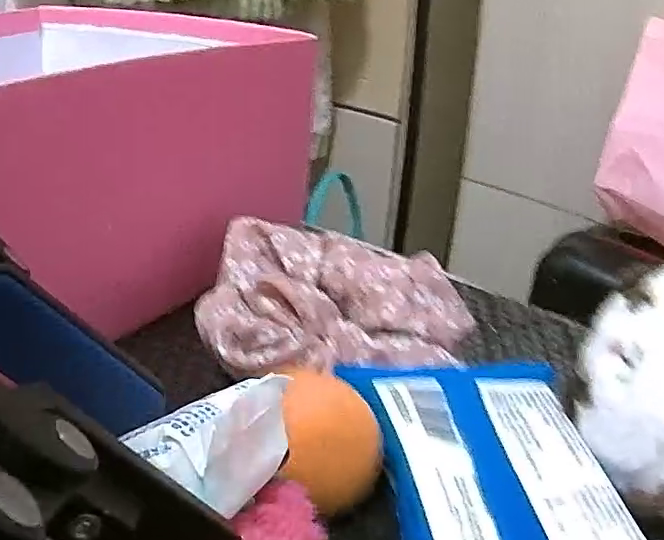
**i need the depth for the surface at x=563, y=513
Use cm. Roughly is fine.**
Approximately 19 cm

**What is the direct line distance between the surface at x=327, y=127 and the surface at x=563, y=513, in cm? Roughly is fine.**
Approximately 120 cm

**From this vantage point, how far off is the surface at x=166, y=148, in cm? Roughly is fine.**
Approximately 28 cm

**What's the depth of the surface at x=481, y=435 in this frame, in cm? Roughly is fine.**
Approximately 22 cm

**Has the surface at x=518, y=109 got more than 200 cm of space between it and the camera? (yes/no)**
No

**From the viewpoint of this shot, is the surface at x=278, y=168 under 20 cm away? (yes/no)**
No

